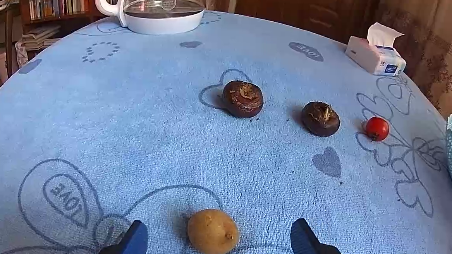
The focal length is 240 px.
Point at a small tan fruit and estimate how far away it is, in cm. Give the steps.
Location: (213, 232)
Edges: (186, 232), (239, 232)
Size in pixels = 239 - 186 = 53 px
True size: about 2.9 cm
Distance from the camera = focal length * true size / size in pixels = 240 * 2.9 / 53 = 13.1 cm
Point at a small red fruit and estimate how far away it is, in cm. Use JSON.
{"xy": [377, 128], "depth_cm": 22.2}
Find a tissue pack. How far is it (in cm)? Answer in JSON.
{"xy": [377, 54], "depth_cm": 35.5}
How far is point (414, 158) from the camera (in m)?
0.22
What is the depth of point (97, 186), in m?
0.15
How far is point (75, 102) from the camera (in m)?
0.20
